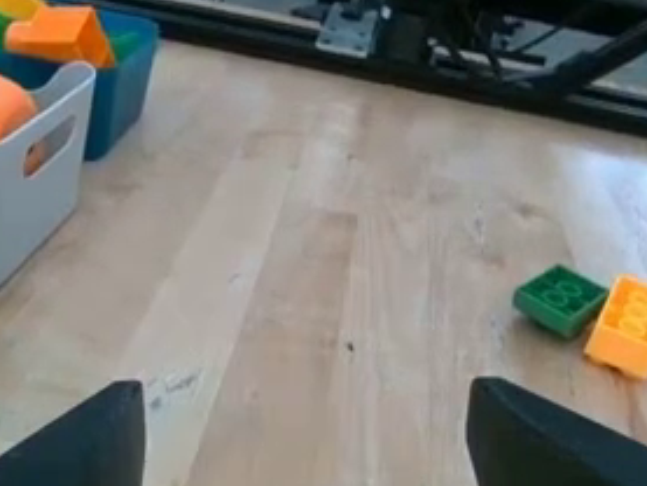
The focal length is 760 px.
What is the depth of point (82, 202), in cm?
46.4
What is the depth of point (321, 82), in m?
0.69
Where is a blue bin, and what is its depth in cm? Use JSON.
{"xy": [120, 92], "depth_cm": 50.0}
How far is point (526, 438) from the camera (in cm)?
8.7
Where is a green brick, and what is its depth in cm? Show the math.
Position in the image: (561, 300)
Edges: (527, 284), (594, 317)
Apparent size = sqrt((594 - 527)^2 + (317 - 284)^2) = 75 px
True size ≈ 3.9 cm
Depth = focal length * true size / apparent size = 760 * 3.9 / 75 = 39.5 cm
